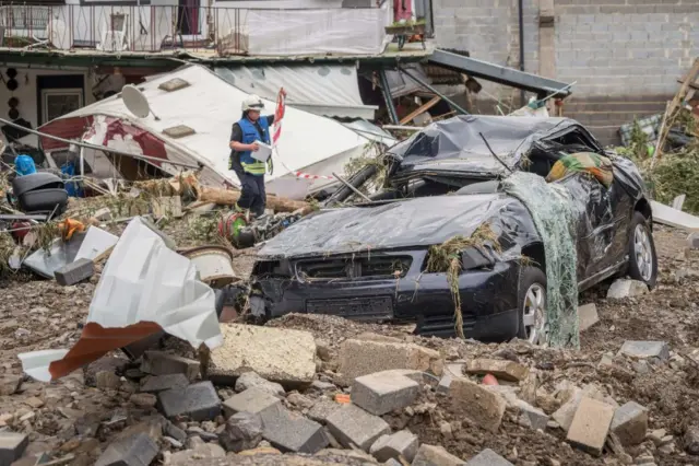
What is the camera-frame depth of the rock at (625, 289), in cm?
914.8
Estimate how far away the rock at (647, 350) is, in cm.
653.5
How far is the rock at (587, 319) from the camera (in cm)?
827.3
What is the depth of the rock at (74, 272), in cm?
911.7
